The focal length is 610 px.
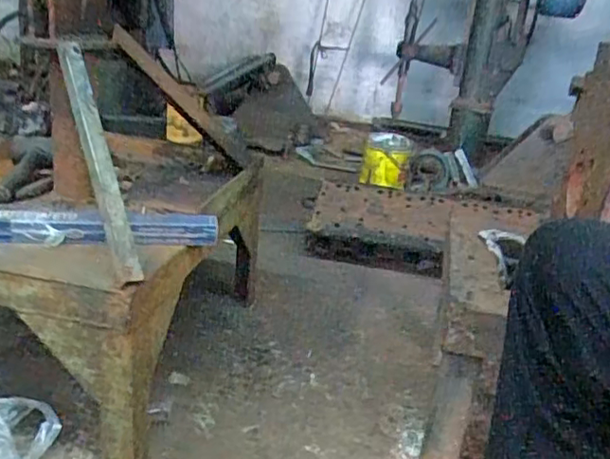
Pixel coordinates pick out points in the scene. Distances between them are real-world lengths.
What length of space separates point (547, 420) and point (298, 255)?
1162mm

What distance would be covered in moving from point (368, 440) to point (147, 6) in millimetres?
2180

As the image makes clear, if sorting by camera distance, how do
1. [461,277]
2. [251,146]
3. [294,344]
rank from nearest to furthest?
1. [461,277]
2. [294,344]
3. [251,146]

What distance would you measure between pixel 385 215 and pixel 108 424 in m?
1.029

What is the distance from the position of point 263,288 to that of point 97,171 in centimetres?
66.6

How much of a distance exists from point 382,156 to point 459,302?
4.776 ft

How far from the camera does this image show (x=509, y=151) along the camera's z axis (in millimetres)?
2445

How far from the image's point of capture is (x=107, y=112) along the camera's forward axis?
234.7 cm

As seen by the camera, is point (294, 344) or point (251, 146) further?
point (251, 146)

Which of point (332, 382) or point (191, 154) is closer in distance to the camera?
point (332, 382)

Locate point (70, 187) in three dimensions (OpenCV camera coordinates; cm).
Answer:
(-39.0, -7.0, 101.4)

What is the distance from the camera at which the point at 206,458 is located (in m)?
0.943

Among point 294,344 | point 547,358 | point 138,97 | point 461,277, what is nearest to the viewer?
point 547,358

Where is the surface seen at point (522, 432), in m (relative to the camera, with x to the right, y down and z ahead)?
(0.180, 0.168, 0.504)

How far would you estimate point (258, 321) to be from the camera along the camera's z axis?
1.325 metres

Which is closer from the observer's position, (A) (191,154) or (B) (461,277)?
(B) (461,277)

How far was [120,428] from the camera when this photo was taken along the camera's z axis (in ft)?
2.769

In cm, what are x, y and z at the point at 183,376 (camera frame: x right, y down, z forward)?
(-22.7, 27.5, 114.0)

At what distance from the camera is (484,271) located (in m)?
0.976

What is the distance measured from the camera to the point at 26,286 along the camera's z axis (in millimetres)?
795

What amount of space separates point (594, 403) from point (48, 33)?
33.86 inches

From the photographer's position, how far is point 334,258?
5.393 feet

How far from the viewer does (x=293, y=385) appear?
1.146m
